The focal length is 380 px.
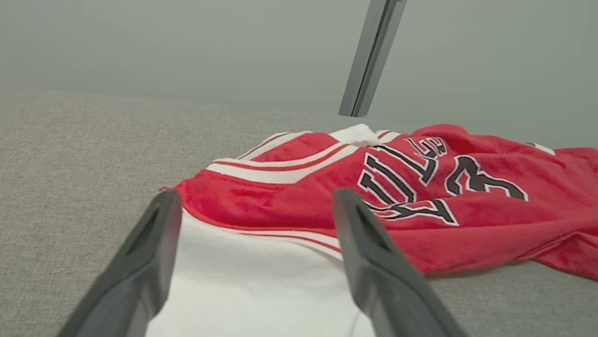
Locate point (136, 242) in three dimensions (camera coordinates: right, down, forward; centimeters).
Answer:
(-3.6, 1.7, 8.3)

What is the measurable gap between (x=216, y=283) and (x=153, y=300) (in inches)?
5.52

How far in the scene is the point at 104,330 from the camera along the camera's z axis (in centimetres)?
6.3

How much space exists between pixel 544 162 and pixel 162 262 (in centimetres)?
40.8

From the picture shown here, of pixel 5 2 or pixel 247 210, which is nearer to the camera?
pixel 247 210

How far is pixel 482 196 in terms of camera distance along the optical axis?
0.29m

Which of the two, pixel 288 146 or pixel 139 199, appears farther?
pixel 288 146

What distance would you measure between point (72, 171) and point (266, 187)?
14.9 centimetres

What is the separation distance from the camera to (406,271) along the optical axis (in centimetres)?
7.7

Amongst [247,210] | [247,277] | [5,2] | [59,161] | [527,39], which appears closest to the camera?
[247,277]

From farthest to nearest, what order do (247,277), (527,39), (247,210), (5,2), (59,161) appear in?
(527,39) → (5,2) → (59,161) → (247,210) → (247,277)

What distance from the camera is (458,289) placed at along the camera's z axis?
24.9 cm

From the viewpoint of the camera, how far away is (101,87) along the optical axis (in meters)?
0.69

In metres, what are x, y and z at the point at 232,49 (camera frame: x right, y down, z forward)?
(-0.122, -0.218, 0.692)

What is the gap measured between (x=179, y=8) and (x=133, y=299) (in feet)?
2.18

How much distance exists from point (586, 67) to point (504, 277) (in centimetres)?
79.4

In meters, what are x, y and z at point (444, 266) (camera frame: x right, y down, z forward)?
(0.089, 0.061, 0.242)

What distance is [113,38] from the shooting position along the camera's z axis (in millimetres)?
642

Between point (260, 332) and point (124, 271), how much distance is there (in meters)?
0.14

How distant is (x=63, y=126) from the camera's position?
333mm

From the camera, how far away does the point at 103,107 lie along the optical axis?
0.39m

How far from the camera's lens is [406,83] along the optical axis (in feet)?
2.63

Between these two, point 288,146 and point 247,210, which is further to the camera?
point 288,146
